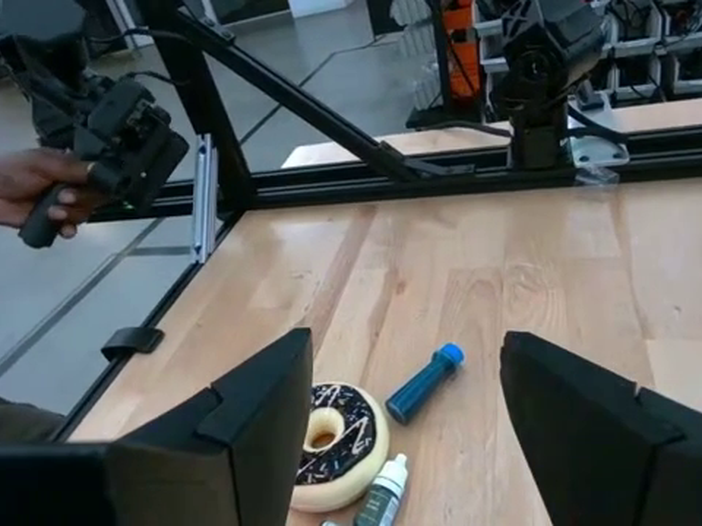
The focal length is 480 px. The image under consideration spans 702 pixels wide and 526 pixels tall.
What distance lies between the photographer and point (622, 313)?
13.18 inches

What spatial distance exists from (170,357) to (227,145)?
0.267 metres

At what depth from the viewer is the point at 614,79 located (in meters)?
1.800

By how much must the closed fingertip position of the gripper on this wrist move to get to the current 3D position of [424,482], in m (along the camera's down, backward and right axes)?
(0.109, -0.165, 0.031)

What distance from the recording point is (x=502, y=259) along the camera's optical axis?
41.4 centimetres

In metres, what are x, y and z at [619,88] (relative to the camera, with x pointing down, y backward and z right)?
(-0.681, -1.811, 1.045)

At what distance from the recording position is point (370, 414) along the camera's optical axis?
0.931 feet

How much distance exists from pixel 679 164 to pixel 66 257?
280.0cm

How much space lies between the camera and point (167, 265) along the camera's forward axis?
7.338 ft

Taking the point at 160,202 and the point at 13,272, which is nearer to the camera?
the point at 160,202

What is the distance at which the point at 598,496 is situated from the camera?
0.069 m

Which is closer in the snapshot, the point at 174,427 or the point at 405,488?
the point at 174,427

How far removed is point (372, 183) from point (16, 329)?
85.27 inches

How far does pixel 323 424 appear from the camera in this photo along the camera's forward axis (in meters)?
0.294

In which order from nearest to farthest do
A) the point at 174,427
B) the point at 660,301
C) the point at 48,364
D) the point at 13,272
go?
the point at 174,427, the point at 660,301, the point at 48,364, the point at 13,272

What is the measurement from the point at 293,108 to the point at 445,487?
0.398 metres

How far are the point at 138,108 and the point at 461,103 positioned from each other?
227.4cm

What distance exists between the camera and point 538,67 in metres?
0.418

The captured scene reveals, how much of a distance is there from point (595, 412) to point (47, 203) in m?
0.448

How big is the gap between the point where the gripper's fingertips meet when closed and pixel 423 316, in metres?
0.279

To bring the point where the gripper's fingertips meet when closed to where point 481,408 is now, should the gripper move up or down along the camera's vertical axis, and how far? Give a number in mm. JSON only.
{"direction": "down", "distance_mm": 75}

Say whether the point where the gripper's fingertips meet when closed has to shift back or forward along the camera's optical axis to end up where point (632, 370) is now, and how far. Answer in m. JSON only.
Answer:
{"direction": "forward", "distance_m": 0.188}

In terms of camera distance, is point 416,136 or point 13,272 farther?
point 13,272

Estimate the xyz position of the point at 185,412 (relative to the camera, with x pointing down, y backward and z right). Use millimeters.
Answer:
(21, -66, -23)

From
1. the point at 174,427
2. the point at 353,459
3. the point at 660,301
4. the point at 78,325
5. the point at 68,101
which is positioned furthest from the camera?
the point at 78,325

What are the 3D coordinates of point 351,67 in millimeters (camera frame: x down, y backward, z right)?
(-1579, -3822, 7)

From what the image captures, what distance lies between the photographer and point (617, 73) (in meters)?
1.792
